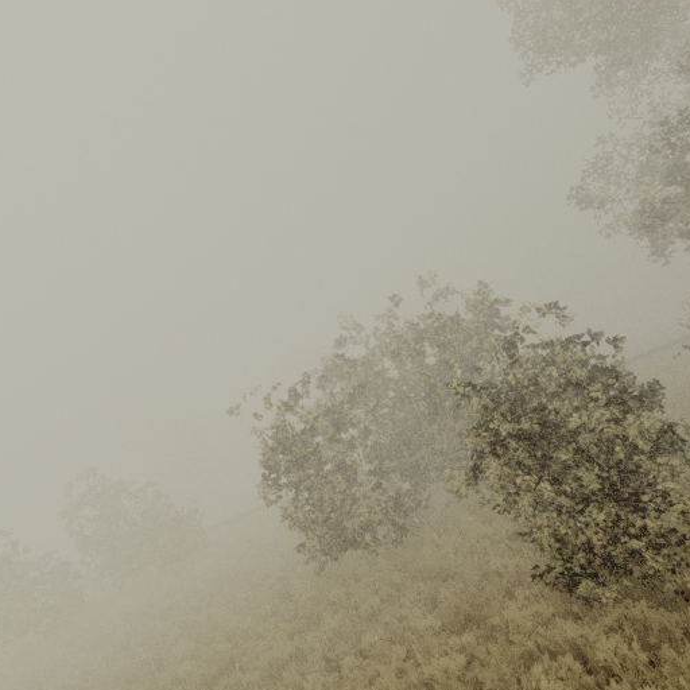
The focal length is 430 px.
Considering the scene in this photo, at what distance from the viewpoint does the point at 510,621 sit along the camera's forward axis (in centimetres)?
702

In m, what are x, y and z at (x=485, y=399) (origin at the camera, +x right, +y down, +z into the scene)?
(2.59, 1.05, 8.23)

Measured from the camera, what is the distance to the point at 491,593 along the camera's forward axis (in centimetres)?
825

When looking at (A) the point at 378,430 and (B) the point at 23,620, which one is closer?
(A) the point at 378,430

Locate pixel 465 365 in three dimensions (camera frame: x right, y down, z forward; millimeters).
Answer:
(3579, 676, 13306)

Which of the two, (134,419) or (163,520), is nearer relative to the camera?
(163,520)

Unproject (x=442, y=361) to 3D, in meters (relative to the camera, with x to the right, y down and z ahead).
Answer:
(2.96, 0.57, 13.58)

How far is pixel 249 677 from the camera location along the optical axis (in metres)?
8.19

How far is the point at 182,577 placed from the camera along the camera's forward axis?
21.1 m

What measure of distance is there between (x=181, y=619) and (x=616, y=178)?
21.7m

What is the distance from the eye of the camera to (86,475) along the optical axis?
927 inches

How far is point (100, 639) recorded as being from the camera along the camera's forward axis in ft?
53.5

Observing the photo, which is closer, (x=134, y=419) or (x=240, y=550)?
(x=240, y=550)

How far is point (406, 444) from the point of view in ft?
48.7

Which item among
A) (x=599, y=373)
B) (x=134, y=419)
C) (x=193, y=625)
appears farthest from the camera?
(x=134, y=419)

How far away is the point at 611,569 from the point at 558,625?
3.85 ft

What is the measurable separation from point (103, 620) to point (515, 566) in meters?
18.9

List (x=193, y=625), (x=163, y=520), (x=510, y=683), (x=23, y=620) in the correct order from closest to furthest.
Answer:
1. (x=510, y=683)
2. (x=193, y=625)
3. (x=23, y=620)
4. (x=163, y=520)

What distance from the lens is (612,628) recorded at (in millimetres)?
6304

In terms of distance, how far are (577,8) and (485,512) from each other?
48.9ft

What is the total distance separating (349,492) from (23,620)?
1931cm

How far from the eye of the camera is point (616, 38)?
1260 centimetres
